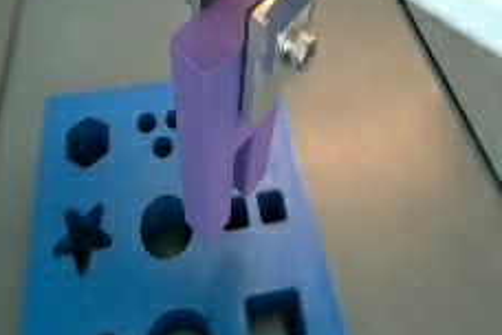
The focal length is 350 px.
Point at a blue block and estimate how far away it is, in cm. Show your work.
Pixel: (260, 298)
Edges: (29, 255), (322, 255)
Span in pixels = 322 - 29 = 293 px
Physical span: about 22.7 cm
Depth = focal length * physical span / span in pixels = 350 * 22.7 / 293 = 27.1 cm
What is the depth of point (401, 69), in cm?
43.8
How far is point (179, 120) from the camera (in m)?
0.153
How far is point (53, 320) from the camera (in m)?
0.242
